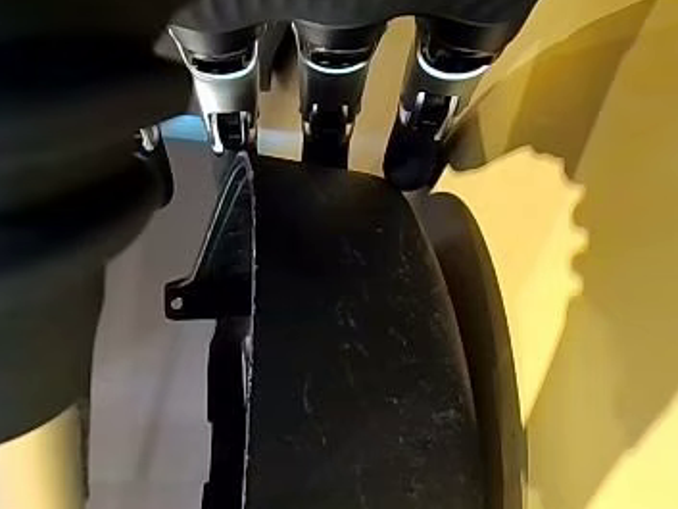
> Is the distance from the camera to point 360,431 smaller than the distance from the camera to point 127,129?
No
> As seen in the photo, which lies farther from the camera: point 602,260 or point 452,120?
Point 452,120
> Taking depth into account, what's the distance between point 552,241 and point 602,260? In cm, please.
1.8 centimetres
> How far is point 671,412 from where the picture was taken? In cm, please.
11.0 centimetres
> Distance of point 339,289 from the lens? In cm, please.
13.3 centimetres
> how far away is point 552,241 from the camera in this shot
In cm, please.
14.8 centimetres
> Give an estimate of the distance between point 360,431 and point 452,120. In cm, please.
8.3 centimetres
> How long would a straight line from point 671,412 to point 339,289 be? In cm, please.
6.6 centimetres
